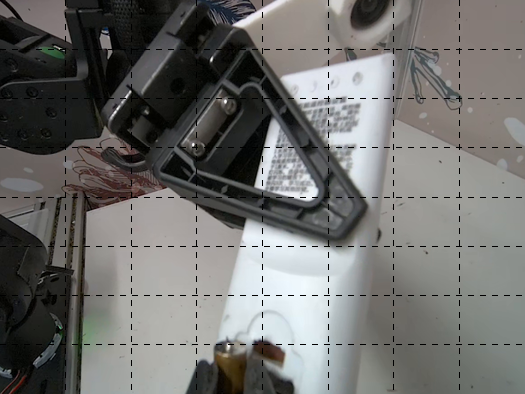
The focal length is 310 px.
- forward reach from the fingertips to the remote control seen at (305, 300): 0.01m
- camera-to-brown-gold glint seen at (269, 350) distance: 0.10m
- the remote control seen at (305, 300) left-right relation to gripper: right
